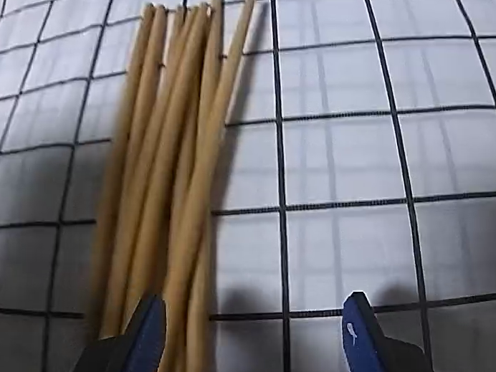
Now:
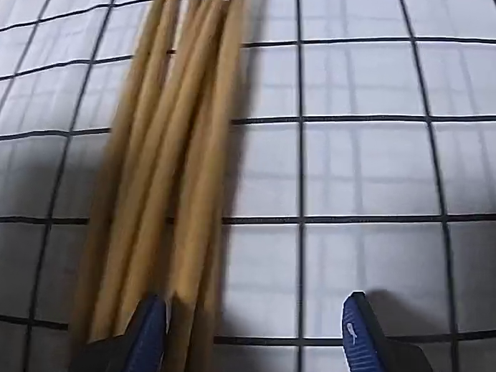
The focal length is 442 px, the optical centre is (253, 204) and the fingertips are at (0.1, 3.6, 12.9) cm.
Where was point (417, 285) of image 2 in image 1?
[387, 261]
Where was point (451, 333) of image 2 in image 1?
[419, 302]
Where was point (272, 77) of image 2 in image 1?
[253, 83]
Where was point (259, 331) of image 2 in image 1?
[249, 308]
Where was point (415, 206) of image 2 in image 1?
[384, 191]
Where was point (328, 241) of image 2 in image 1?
[307, 227]
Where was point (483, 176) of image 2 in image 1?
[446, 161]
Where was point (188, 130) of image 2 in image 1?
[180, 135]
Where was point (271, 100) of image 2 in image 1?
[252, 104]
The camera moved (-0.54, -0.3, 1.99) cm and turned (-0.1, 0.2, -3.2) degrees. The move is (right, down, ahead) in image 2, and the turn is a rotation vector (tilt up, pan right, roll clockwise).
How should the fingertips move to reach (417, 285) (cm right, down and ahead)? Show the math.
Same point in image 1: (387, 261)
Lens distortion: too large to triangulate
Depth by eye ≈ 12.7 cm
Right of the camera ≈ 5.0 cm
Down from the camera ≈ 2.5 cm
Offset = (right, down, depth) - fingertips = (5.0, 2.5, 12.7) - (0.1, 3.6, 12.9) = (4.9, -1.1, -0.2) cm
Would closing now pinch that exact spot? maybe
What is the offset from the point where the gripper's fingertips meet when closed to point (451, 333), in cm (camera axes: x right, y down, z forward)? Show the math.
Same point in image 1: (419, 302)
Lens distortion: too large to triangulate
Depth by eye ≈ 12.0 cm
Right of the camera ≈ 6.0 cm
Down from the camera ≈ 3.9 cm
Offset = (right, down, depth) - fingertips = (6.0, 3.9, 12.0) - (0.1, 3.6, 12.9) = (5.9, 0.3, -0.9) cm
Would closing now pinch that exact spot? no
